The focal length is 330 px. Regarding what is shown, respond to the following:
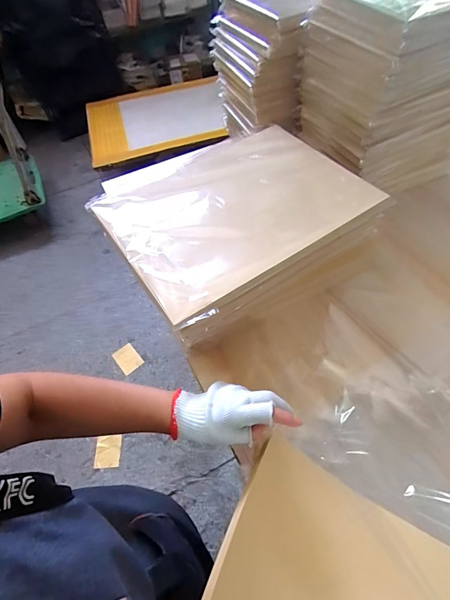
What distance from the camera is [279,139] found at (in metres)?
0.66

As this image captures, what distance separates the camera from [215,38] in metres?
0.80

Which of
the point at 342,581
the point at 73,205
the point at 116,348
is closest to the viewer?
the point at 342,581

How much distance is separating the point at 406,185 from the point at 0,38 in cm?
258.8

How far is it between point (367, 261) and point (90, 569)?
0.62 metres

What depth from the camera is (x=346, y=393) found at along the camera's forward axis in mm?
541

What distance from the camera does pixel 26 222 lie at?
186.2cm

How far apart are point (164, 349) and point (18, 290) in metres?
0.89

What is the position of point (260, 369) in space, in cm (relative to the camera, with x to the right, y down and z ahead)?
(6.4, 12.2, 58.4)

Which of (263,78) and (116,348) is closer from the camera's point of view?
(263,78)

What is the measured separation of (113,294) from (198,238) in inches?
49.65

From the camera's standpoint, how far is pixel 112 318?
1.61m

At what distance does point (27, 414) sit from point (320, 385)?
1.392 feet

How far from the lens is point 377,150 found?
25.72 inches

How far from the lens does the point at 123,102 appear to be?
2209 millimetres

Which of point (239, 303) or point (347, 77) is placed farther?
point (347, 77)

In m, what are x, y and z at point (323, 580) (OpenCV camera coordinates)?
(0.116, 0.332, 0.391)

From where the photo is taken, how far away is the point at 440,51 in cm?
51.8

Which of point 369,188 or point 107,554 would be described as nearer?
point 107,554

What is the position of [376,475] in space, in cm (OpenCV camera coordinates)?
(21.6, 25.1, 47.3)

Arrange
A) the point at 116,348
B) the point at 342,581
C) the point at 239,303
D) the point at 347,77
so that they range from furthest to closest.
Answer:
the point at 116,348 → the point at 347,77 → the point at 239,303 → the point at 342,581

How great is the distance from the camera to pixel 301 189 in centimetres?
58.0

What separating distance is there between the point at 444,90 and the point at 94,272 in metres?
1.63
